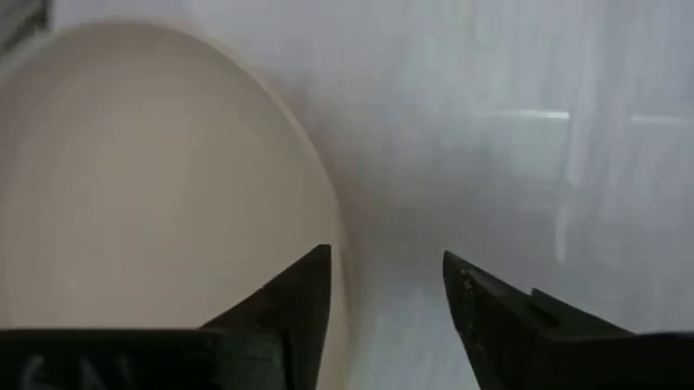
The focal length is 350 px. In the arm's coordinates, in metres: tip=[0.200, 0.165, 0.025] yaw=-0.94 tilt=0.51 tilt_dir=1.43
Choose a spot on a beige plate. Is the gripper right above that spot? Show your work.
Beige plate: pixel (153, 184)
Spot straight below the gripper: (407, 241)
Gap right in the image: about -0.134 m
Gap up in the image: about 0.024 m
Image right, in the arm's axes = (cos(yaw), sin(yaw)) = (cos(-0.94), sin(-0.94)) = (0.590, -0.808)
Image up, in the arm's axes = (-sin(yaw), cos(yaw)) = (0.808, 0.590)
Move = gap right * image right + gap up * image up = -0.134 * (0.590, -0.808) + 0.024 * (0.808, 0.590) = (-0.060, 0.122) m
Goal = tip + move = (0.200, 0.165) + (-0.060, 0.122) = (0.140, 0.287) m
Distance to move = sqrt((-0.060)^2 + 0.122^2) = 0.136 m
Lined up (within 0.02 m)? 0.136 >= 0.02, so no
